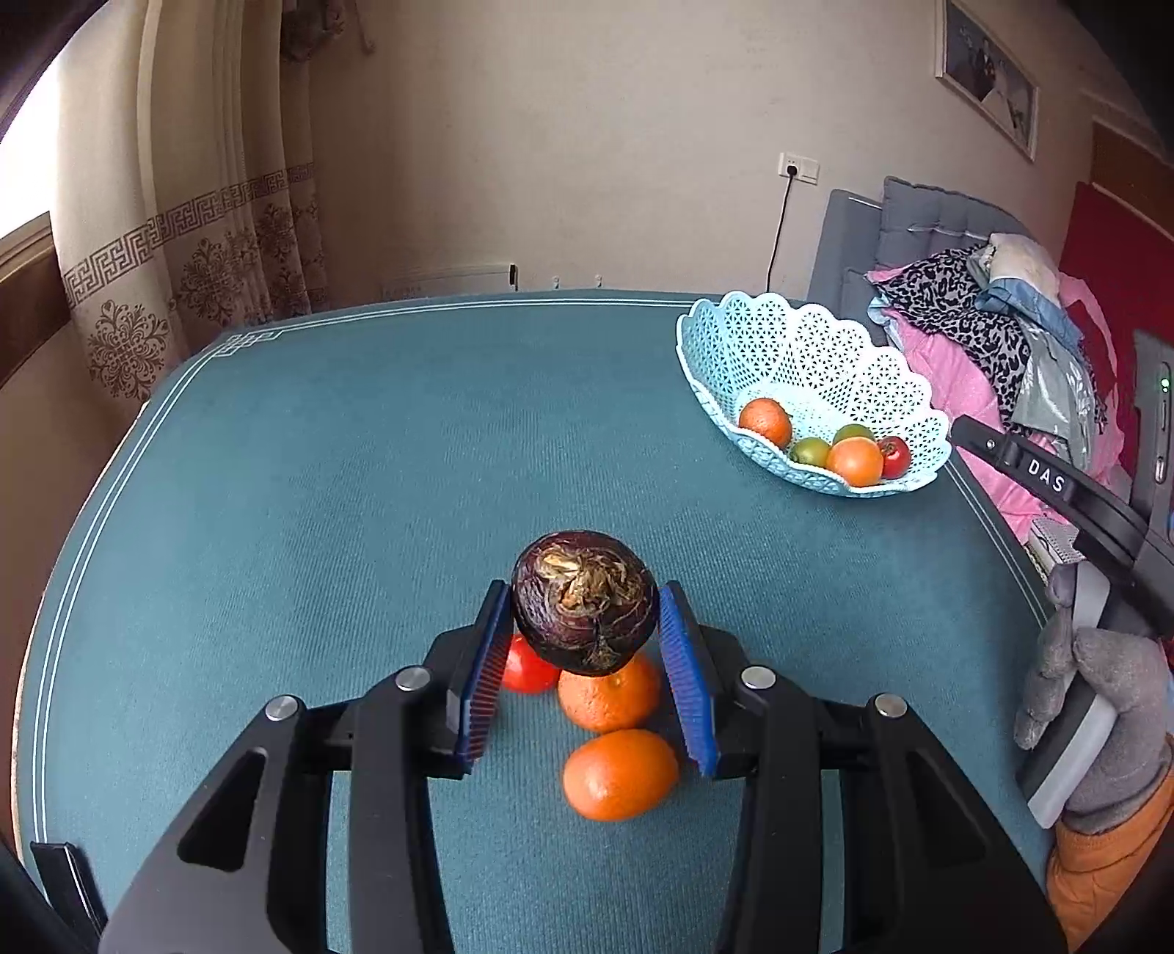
Question: Does the red tomato @ (527,674) fail to be nearer the camera than the dark wrinkled fruit @ (585,594)?
Answer: yes

Question: To make the red tomato @ (527,674) as far from the camera as the dark wrinkled fruit @ (585,594), which way would the red tomato @ (527,674) need to move, away from the camera or toward the camera?
Answer: toward the camera

